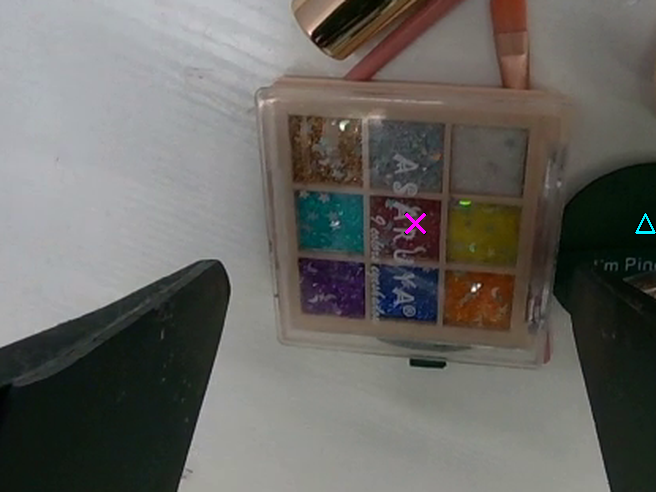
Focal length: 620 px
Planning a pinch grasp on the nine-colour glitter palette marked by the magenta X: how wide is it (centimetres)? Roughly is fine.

Approximately 7 centimeters.

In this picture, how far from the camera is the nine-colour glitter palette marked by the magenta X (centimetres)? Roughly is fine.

Close to 15 centimeters.

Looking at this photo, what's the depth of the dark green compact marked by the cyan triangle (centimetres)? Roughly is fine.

The depth is 15 centimeters.

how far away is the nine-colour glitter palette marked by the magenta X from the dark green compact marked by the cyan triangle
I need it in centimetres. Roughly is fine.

The distance is about 6 centimeters.

